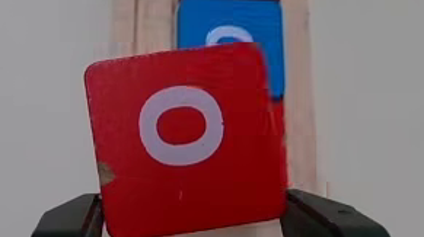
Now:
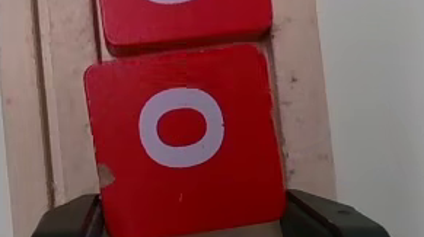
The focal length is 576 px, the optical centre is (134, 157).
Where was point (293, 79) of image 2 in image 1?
hidden
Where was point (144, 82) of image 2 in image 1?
moved
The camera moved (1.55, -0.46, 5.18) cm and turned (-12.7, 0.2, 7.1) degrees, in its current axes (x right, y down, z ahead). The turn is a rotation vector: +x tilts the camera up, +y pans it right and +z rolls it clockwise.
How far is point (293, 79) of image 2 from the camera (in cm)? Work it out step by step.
Same point in image 1: hidden, so can't triangulate
Depth by eye ≈ 11.2 cm
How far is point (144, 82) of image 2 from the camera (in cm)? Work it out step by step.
Same point in image 1: it moved, so can't triangulate
Depth by eye ≈ 9.3 cm
